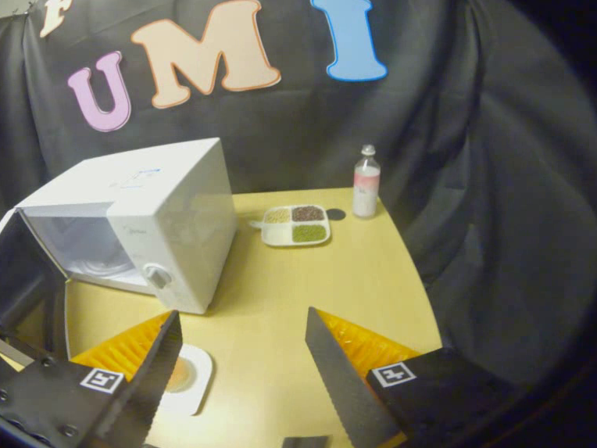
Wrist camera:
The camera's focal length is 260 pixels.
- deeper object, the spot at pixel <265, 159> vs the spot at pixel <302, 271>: the spot at pixel <265, 159>
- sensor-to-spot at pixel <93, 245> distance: 18.2 inches
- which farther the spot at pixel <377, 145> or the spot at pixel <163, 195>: the spot at pixel <377, 145>
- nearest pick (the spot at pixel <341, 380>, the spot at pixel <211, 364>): the spot at pixel <341, 380>
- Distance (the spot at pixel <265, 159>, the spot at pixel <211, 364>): 22.9 inches
